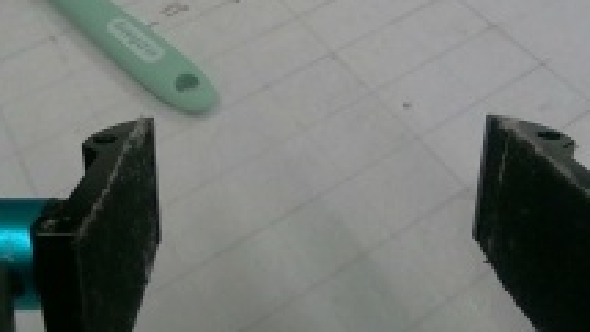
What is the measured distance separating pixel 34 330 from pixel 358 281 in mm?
72

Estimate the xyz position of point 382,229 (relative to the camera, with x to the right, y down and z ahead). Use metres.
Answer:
(0.021, 0.015, 0.148)

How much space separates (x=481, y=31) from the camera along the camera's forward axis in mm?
186

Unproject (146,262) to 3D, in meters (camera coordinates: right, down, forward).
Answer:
(-0.024, 0.015, 0.096)

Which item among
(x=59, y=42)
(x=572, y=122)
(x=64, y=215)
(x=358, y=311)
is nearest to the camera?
(x=64, y=215)

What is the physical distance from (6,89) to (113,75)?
0.033 metres

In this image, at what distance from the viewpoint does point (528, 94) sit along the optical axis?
17.1 cm

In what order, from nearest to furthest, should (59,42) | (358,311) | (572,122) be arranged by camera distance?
(358,311), (572,122), (59,42)

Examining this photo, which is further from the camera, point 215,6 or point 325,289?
point 215,6

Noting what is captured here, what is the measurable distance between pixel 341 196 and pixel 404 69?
0.157ft

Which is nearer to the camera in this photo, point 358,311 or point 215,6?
point 358,311

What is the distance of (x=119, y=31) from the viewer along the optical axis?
0.185 meters

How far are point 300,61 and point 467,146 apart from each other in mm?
55

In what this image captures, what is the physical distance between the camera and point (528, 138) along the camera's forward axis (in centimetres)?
9.2

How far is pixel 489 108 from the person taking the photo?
0.169 m

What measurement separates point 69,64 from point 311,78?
2.98 inches

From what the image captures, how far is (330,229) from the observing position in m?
0.149

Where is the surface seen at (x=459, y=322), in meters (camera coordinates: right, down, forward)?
(0.036, 0.034, 0.135)

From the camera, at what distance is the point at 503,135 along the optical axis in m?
0.098

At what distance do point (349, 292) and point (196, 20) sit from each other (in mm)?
103

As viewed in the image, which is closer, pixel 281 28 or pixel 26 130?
pixel 26 130

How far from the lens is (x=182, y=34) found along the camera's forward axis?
18.9cm

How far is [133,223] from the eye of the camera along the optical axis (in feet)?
0.290
